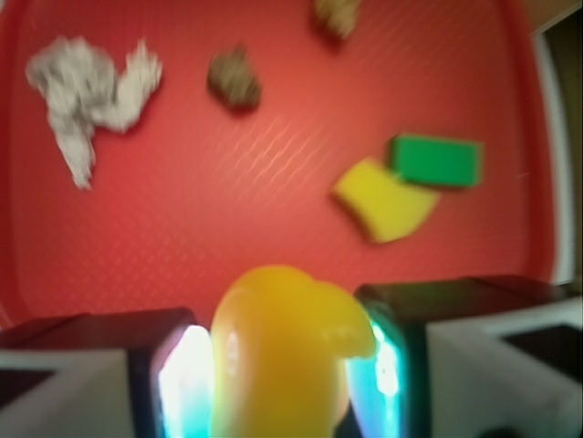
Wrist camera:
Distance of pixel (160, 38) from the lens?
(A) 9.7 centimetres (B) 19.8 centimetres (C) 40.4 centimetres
(B)

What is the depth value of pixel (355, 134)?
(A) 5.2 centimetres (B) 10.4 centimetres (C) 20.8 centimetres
(C)

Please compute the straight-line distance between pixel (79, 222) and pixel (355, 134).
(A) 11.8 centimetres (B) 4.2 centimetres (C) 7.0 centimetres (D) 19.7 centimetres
(D)

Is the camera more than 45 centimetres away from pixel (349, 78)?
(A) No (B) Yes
(A)

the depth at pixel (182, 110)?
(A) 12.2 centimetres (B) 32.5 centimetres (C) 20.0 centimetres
(C)

